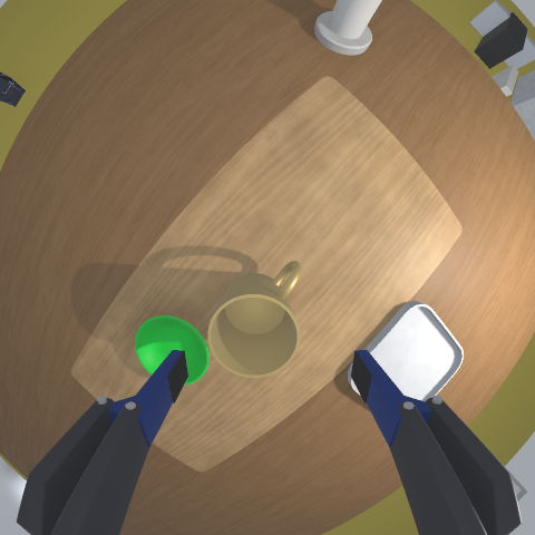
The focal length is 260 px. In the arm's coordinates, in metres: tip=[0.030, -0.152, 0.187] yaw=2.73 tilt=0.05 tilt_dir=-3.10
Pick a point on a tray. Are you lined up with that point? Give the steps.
Tray: at (416, 351)
Going straight down, the gripper lands at: (263, 291)
Error right in the picture ≈ 0.243 m
Error up in the picture ≈ -0.110 m
Picture right, in the arm's axes = (cos(yaw), sin(yaw)) = (cos(2.73), sin(2.73)) = (-0.916, 0.400)
Picture up, in the arm's axes = (-sin(yaw), cos(yaw)) = (-0.400, -0.916)
Move = error right × picture right + error up × picture up = 0.243 × (-0.916, 0.400) + (-0.110) × (-0.400, -0.916) = (-0.179, 0.198) m
New position = tip + move = (0.030, -0.152) + (-0.179, 0.198) = (-0.149, 0.046) m
Distance to move = √((-0.179)² + 0.198²) = 0.267 m
Lined up (within 0.02 m)? 0.267 ≥ 0.02, so no
